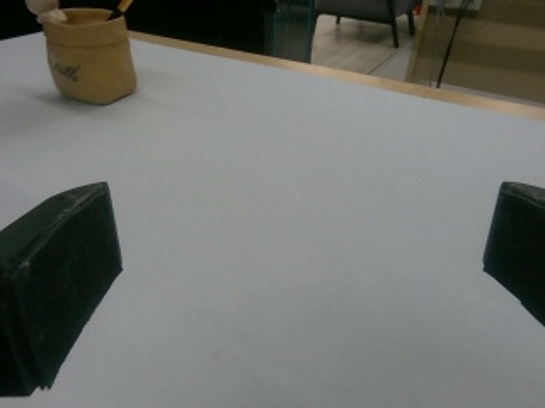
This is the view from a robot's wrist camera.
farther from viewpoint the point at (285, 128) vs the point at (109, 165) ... The point at (285, 128)
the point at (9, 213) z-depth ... 24.2 cm
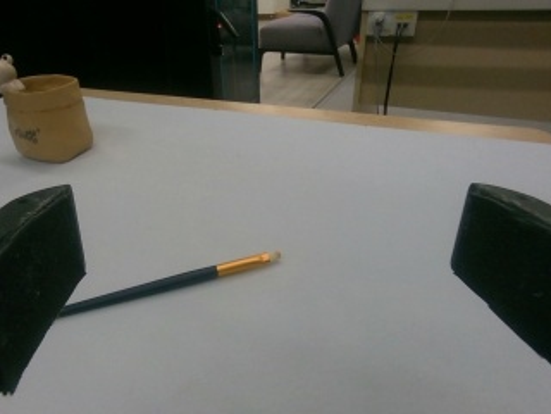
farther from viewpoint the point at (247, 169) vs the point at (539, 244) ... The point at (247, 169)
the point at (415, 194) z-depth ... 31.9 cm
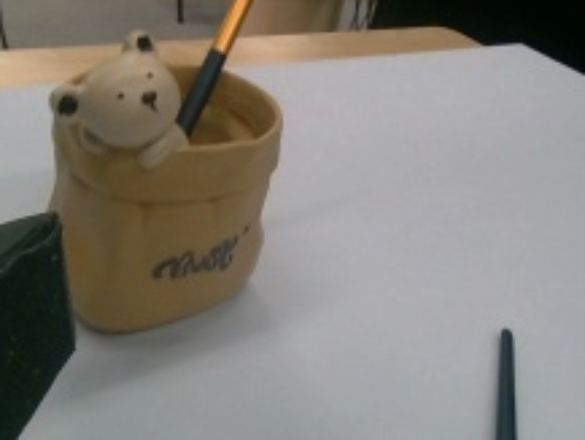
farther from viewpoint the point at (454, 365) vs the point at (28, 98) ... The point at (28, 98)
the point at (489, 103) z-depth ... 47.5 cm
